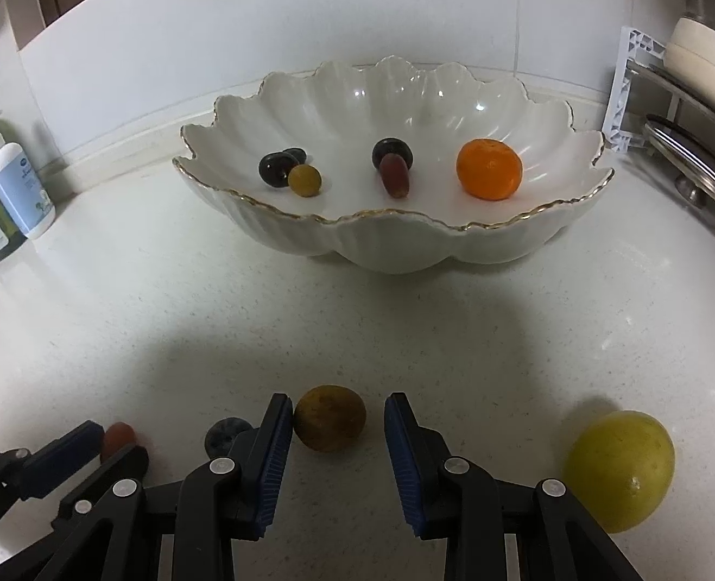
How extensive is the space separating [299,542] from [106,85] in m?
0.459

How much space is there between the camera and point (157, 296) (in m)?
0.187

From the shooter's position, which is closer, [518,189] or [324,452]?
[324,452]

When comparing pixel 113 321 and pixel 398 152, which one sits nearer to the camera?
pixel 113 321

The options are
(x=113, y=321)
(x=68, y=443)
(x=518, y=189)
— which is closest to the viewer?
(x=68, y=443)

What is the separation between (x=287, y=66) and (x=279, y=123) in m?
0.090

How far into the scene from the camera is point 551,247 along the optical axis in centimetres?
19.3

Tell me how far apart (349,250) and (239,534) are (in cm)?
10.8

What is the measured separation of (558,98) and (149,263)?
0.462 m

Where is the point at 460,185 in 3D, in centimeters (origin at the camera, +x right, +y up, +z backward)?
(7.4, 7.5, -22.3)

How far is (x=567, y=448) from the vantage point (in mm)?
113

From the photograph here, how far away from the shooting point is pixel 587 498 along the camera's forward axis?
8.0cm

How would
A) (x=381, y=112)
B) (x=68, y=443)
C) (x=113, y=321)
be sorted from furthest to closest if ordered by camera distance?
(x=381, y=112)
(x=113, y=321)
(x=68, y=443)

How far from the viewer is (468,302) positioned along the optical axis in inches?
6.63

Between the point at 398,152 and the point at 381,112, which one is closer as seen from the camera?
the point at 398,152

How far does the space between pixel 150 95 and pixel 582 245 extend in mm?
442

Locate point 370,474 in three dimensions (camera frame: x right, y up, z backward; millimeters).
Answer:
(6, -71, -117)

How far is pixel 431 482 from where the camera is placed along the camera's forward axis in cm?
7.0

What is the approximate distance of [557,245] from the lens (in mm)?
194

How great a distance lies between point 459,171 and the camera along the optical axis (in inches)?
8.26

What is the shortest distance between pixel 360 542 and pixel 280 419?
58 millimetres

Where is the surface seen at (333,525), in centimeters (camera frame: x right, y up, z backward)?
(-0.8, -8.8, -10.4)

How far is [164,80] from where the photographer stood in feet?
0.894
